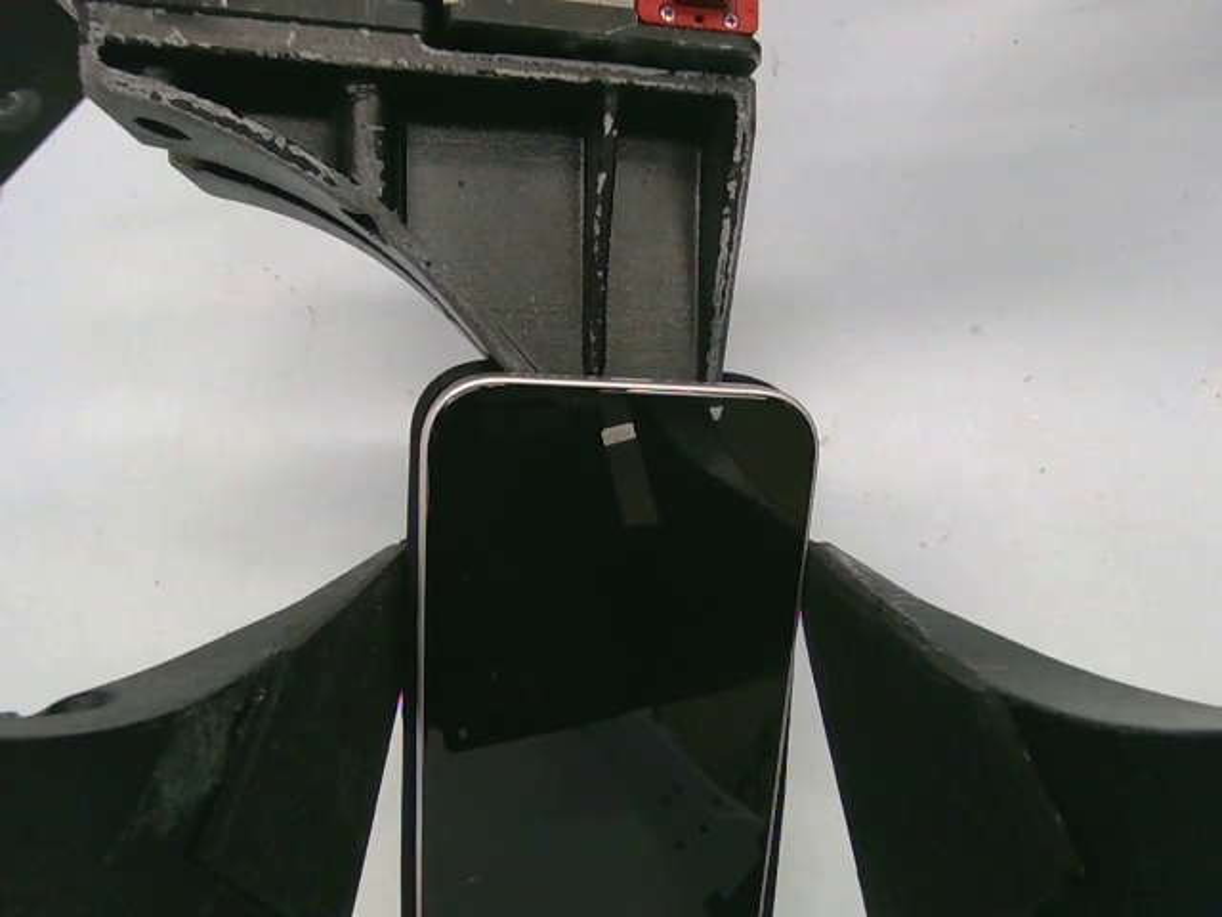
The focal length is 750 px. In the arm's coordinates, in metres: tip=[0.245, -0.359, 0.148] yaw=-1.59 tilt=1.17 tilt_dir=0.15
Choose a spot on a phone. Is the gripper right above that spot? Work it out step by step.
Phone: pixel (608, 530)
Going straight down, the gripper lands at: (608, 553)
Offset right in the image ≈ 0.007 m
Offset up in the image ≈ 0.002 m
Image right, in the arm's axes = (cos(yaw), sin(yaw)) = (cos(-1.59), sin(-1.59)) = (-0.019, -1.000)
Image up, in the arm's axes = (-sin(yaw), cos(yaw)) = (1.000, -0.019)
Move = offset right × image right + offset up × image up = 0.007 × (-0.019, -1.000) + 0.002 × (1.000, -0.019) = (0.002, -0.007) m
Goal = tip + move = (0.245, -0.359) + (0.002, -0.007) = (0.247, -0.366) m
Length of the move = √(0.002² + (-0.007)²) = 0.007 m
Lined up (within 0.02 m)? 0.007 < 0.02, so yes
